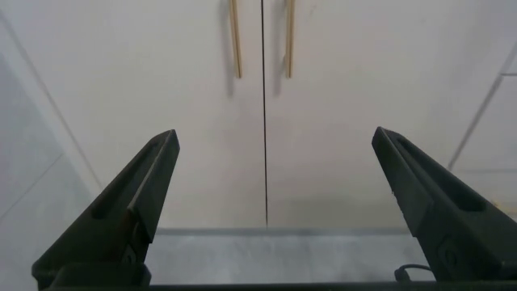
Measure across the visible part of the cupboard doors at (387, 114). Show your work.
Actual span ≈ 37.5 cm
Endpoints: (266, 114), (473, 114)
Span in the image = 473 - 266 = 207 px
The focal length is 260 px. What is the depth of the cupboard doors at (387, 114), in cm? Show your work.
Depth = focal length * actual span / span in the image = 260 * 37.5 / 207 = 47.1 cm
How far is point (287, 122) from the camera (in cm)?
48.6
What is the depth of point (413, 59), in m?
0.405
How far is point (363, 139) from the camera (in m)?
0.507
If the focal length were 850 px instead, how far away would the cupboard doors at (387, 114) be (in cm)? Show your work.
Depth = focal length * actual span / span in the image = 850 * 37.5 / 207 = 154.0 cm
